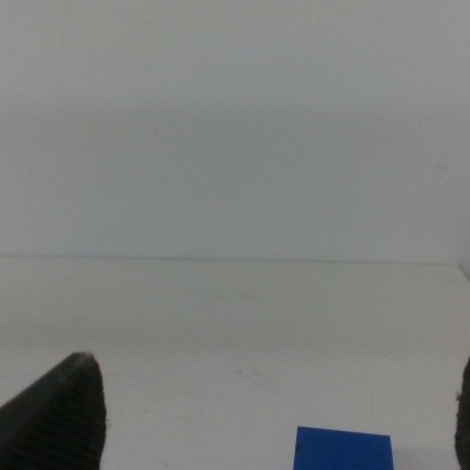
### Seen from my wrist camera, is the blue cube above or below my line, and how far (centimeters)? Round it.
About 15cm down.

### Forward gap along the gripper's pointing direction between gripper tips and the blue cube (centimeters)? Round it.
17cm more.

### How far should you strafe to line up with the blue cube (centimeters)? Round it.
4cm to the right or so.

